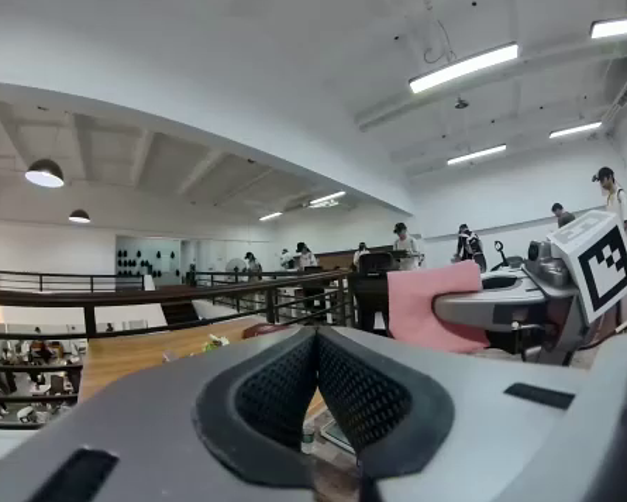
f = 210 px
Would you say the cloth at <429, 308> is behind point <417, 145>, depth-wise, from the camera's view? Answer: No.
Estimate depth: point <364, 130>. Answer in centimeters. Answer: 322
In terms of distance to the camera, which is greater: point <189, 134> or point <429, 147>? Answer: point <429, 147>
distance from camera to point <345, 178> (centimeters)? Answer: 270
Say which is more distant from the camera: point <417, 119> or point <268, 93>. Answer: point <417, 119>
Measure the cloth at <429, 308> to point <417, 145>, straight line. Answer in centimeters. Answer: 474
